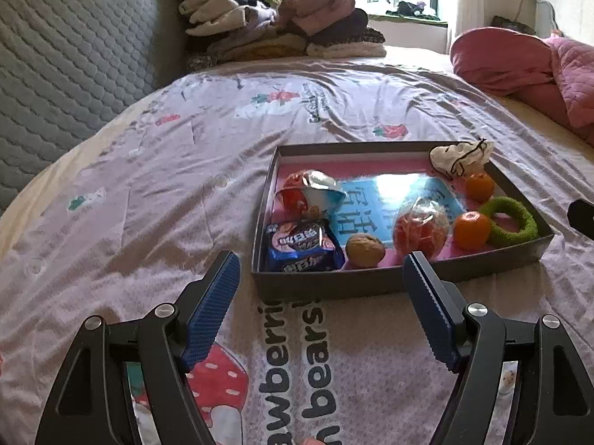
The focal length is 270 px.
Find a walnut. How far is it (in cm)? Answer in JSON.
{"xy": [363, 250], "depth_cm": 22.3}
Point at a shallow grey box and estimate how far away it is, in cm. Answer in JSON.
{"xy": [386, 280], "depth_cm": 20.4}
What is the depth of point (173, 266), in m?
0.236
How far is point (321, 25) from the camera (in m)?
1.075
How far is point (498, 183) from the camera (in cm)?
31.7
